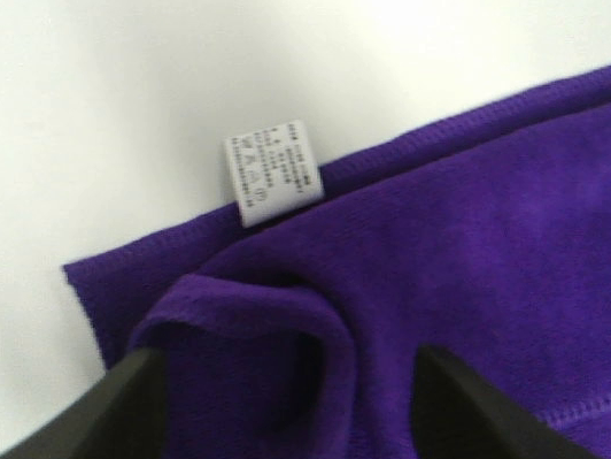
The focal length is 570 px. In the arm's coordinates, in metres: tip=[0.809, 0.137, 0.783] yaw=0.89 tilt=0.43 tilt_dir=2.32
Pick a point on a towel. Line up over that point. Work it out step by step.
Towel: pixel (473, 277)
Where the gripper would land: (273, 357)
Offset right in the image ≈ 0.060 m
Offset up in the image ≈ 0.024 m
Image right, in the arm's axes = (cos(yaw), sin(yaw)) = (cos(0.89), sin(0.89)) = (0.629, 0.777)
Image up, in the arm's axes = (-sin(yaw), cos(yaw)) = (-0.777, 0.629)
Move = offset right · image right + offset up · image up = 0.060 · (0.629, 0.777) + 0.024 · (-0.777, 0.629) = (0.019, 0.062) m
New position = tip + move = (0.809, 0.137) + (0.019, 0.062) = (0.828, 0.199) m
Length of the move = √(0.019² + 0.062²) = 0.065 m
Already lined up (within 0.02 m)? 0.065 ≥ 0.02, so no
